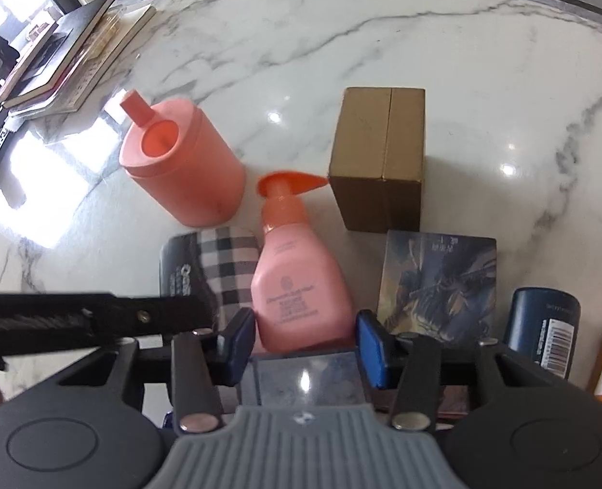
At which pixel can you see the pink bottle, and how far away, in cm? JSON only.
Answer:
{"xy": [295, 288], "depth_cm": 16.0}

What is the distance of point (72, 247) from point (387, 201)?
270mm

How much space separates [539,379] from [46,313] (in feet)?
0.443

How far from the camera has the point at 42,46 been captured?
40.8cm

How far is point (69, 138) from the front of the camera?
35.5 cm

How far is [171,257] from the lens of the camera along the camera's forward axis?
21.4 cm

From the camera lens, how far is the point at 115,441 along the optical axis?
4.9 cm

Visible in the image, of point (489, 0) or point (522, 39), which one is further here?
point (489, 0)

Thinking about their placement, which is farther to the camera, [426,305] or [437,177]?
[437,177]

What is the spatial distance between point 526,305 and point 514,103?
15.6 cm

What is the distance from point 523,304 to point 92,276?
29.3 centimetres

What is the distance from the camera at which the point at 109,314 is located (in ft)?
0.367

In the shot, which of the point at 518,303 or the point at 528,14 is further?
the point at 528,14

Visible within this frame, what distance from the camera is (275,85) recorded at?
281mm

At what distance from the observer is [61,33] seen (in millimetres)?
403

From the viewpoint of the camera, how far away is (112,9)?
0.413 m

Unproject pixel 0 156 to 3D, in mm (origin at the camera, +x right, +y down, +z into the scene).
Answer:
(-480, -134, 412)

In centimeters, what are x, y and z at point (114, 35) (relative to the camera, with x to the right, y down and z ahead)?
(-27.9, -30.8, 41.9)
